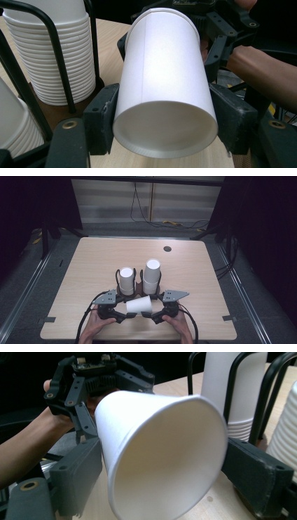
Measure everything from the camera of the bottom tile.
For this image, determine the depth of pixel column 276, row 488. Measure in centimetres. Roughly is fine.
It's 7 cm away.
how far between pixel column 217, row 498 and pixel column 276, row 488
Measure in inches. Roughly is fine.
Roughly 4 in.
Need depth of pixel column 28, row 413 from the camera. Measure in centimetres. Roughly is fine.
It's about 34 cm away.
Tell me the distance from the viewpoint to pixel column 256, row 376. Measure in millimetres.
That's 151 mm.
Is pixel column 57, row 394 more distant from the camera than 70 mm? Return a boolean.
true
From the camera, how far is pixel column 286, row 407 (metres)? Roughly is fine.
Approximately 0.11 m.
